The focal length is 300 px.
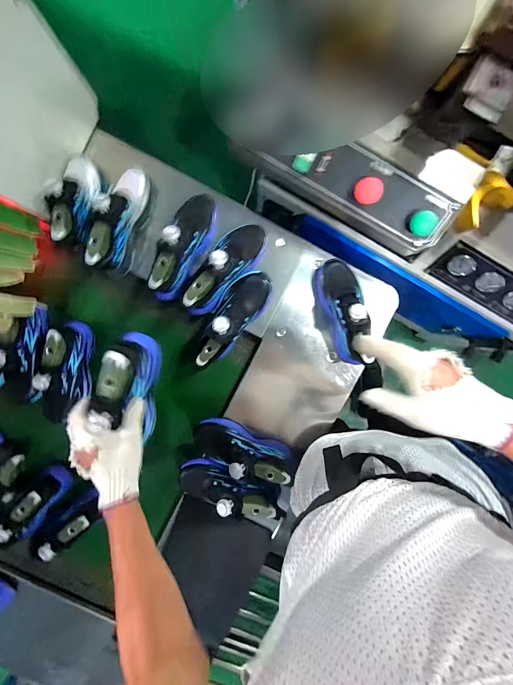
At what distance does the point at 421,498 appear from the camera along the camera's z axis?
1.250ft

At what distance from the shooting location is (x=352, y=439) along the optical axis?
0.573 metres

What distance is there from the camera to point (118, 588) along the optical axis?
384 mm

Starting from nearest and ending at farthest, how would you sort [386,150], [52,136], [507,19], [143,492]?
[507,19], [386,150], [52,136], [143,492]

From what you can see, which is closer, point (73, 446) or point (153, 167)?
point (73, 446)

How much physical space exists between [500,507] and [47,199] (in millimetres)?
904

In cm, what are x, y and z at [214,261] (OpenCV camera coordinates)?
(-7.8, -14.9, 55.8)

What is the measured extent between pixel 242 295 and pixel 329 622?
1.629ft

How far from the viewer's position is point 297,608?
0.936 feet

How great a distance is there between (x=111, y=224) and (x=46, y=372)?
0.317 m

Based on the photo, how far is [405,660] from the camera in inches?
7.37

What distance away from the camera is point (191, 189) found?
2.468 ft

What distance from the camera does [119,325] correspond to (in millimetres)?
722

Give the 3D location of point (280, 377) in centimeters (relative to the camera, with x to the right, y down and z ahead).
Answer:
(7.0, 10.3, 89.7)

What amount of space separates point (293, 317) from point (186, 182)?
1.401 ft

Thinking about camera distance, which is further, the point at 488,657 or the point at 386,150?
the point at 386,150

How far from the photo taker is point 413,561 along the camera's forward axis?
0.913ft

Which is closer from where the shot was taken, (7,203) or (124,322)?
(7,203)

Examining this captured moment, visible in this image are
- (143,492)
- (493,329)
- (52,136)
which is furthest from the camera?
(493,329)

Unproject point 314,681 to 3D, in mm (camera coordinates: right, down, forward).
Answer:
(39, 226, 202)

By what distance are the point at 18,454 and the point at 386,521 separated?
2.482 feet

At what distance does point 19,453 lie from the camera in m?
0.679

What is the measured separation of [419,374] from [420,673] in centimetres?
24.1
